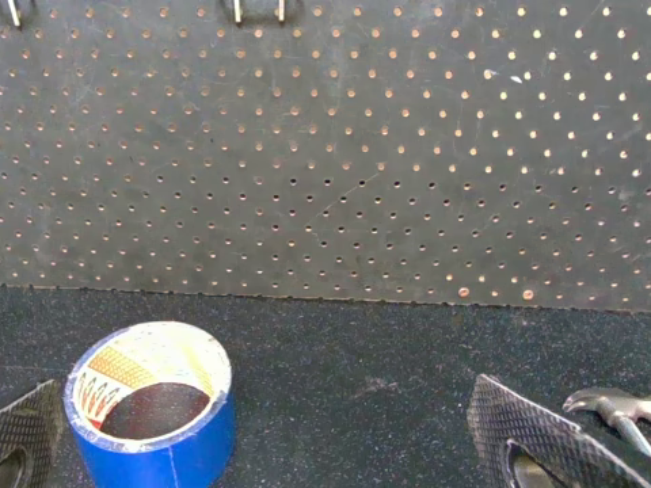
**Check which is nearer my gripper tips — the hammer near [621, 405] or the blue tape roll near [155, 400].
A. the hammer
B. the blue tape roll**
B.

**How far laterally do the gripper fingers have to travel to be aligned with the pegboard near [282, 163]?**
Right by 0.7 centimetres.

**Ignoring left-right and up-down, how far ahead of the fingers along the approach axis is the pegboard near [282, 163]?
A. 13.2 centimetres
B. 45.2 centimetres
C. 24.5 centimetres
D. 7.2 centimetres**
C.

